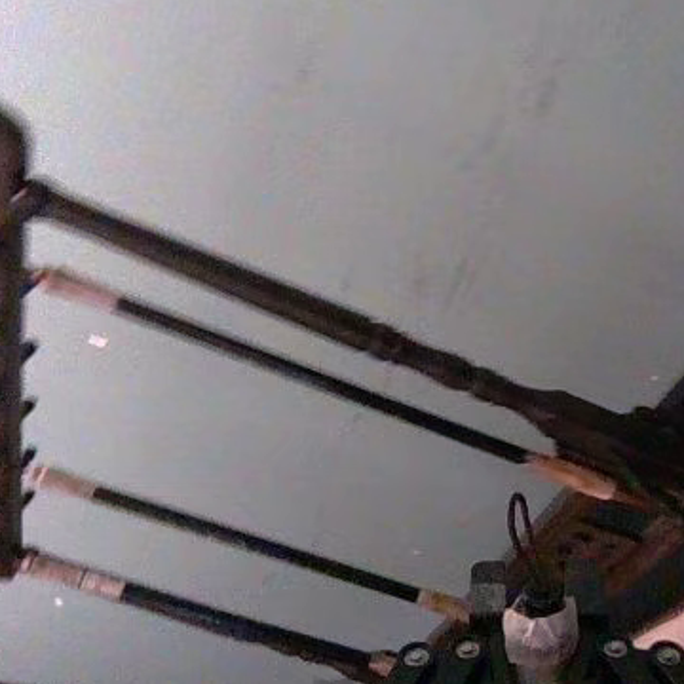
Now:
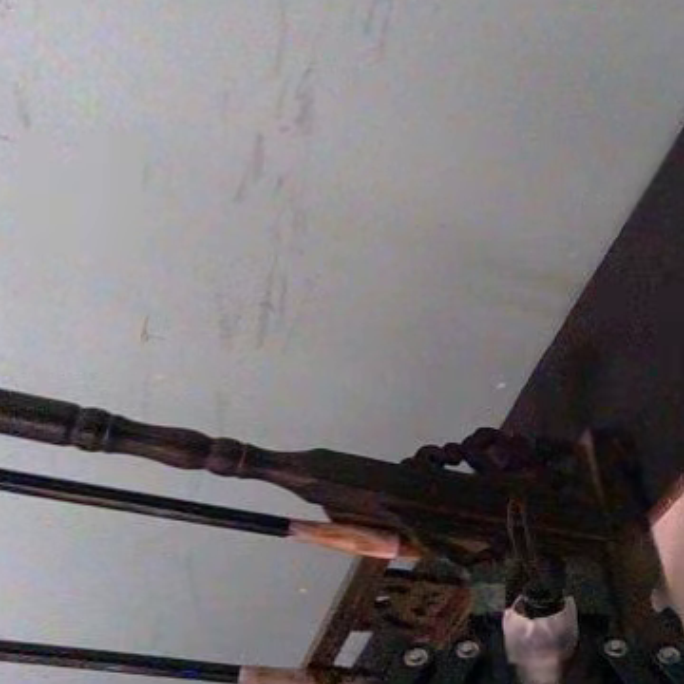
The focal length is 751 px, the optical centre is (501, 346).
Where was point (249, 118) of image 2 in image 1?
[495, 97]
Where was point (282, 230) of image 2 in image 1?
[494, 203]
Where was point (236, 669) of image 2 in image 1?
[416, 591]
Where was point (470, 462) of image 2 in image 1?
[675, 427]
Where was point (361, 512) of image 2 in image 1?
[588, 452]
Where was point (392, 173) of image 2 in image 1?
[608, 163]
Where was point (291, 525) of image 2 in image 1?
[525, 454]
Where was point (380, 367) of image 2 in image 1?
[547, 345]
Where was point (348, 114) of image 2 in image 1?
[583, 104]
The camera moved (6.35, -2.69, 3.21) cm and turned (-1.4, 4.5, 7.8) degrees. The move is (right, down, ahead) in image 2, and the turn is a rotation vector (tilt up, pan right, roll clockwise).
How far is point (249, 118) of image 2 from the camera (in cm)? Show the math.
Match in image 1: (495, 97)
Lens distortion: small
Without the rotation = (495, 97) rotated by (1.4, -4.5, -7.8) degrees = (400, 82)
Disparity in x = 400 − 249 = 151 px
Pixels from centre = 400 − 501 = -101 px
Depth = (focal length × move right − pixels from centre × move ahead) ÷ disparity = (751 × 6.35 − (-101) × 3.21) ÷ 151 = (4768.85 − (-324.21)) ÷ 151 = 5093.06 ÷ 151 = 33.7 cm
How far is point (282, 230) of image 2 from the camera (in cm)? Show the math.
Match in image 1: (494, 203)
Lens distortion: small
Without the rotation = (494, 203) rotated by (1.4, -4.5, -7.8) degrees = (414, 190)
Disparity in x = 414 − 282 = 132 px
Pixels from centre = 414 − 501 = -87 px
Depth = (focal length × move right − pixels from centre × move ahead) ÷ disparity = (751 × 6.35 − (-87) × 3.21) ÷ 132 = (4768.85 − (-279.27)) ÷ 132 = 5048.12 ÷ 132 = 38.2 cm
